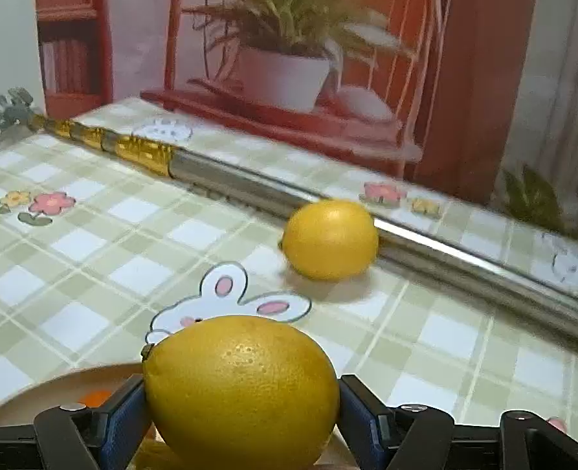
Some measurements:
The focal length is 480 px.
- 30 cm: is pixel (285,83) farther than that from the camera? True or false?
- true
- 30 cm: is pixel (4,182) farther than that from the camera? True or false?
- true
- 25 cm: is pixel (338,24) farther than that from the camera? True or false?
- true
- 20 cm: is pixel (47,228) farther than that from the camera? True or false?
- true
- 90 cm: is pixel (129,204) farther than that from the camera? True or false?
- false
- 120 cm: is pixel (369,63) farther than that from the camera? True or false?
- false
